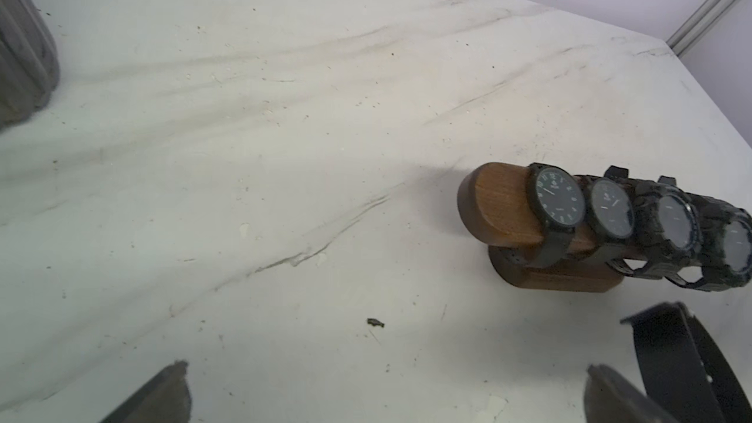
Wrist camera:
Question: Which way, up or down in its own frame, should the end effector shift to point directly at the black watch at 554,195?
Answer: Down.

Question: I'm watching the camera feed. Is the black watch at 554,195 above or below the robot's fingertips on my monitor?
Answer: Above.

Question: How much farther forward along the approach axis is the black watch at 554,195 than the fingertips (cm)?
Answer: 16.0 centimetres.

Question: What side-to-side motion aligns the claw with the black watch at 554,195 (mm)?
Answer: Right 107 millimetres.

